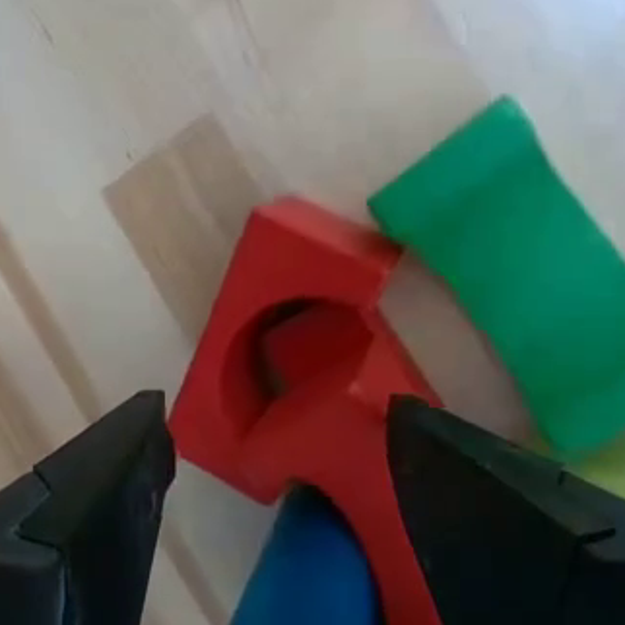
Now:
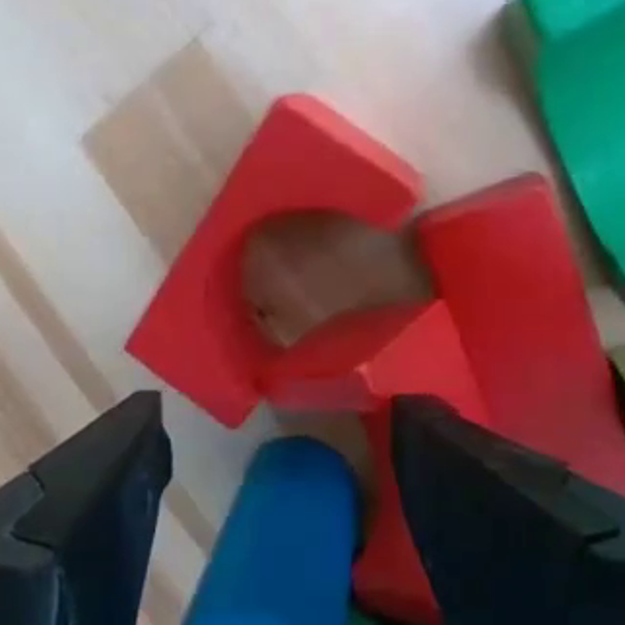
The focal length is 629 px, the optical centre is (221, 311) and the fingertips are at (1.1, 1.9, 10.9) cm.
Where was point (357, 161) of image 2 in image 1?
[341, 257]
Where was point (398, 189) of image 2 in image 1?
[377, 276]
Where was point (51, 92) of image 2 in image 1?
[81, 146]
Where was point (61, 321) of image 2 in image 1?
[74, 356]
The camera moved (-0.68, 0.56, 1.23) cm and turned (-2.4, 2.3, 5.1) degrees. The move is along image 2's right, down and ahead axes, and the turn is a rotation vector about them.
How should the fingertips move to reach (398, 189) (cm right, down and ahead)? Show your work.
Same point in image 1: (377, 276)
Lens distortion: small
With the camera's turn undone = (377, 276) rotated by (2.4, -2.3, -5.1) degrees = (346, 237)
Shift in x = 346 - 398 = -52 px
Pixels from centre = 346 - 221 = 125 px
Depth = (focal length × move right - pixels from centre × move ahead) / shift = (629 × (-0.68) - 125 × 1.23) / (-52) = (-427.72 - 153.75) / (-52) = -581.47 / (-52) = 11.2 cm
Right of the camera = (x - centre x) × depth / focal length = (398 - 221) × 11.2 / 629 = 3.2 cm
Down from the camera = (y - centre y) × depth / focal length = (189 - 311) × 11.2 / 629 = -2.2 cm
Offset = (right, down, depth) - fingertips = (3.2, -2.2, 11.2) - (1.1, 1.9, 10.9) = (2.1, -4.1, 0.3) cm
If I closed now, would that point be between the fingertips? no
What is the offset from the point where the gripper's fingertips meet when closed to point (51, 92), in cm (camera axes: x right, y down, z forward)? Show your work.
Same point in image 1: (81, 146)
Lens distortion: small
With the camera's turn undone = (81, 146) rotated by (2.4, -2.3, -5.1) degrees = (37, 130)
Shift in y = 130 - 92 = 38 px
Pixels from centre = 130 - 311 = -181 px
Depth = (focal length × move down - pixels from centre × move ahead) / shift = (629 × 0.56 - (-181) × 1.23) / 38 = (352.24 - (-222.63)) / 38 = 574.87 / 38 = 15.1 cm
Right of the camera = (x - centre x) × depth / focal length = (51 - 221) × 15.1 / 629 = -4.1 cm
Down from the camera = (y - centre y) × depth / focal length = (92 - 311) × 15.1 / 629 = -5.3 cm
Offset = (right, down, depth) - fingertips = (-4.1, -5.3, 15.1) - (1.1, 1.9, 10.9) = (-5.2, -7.2, 4.2) cm
If I closed now, would that point be between the fingertips? no
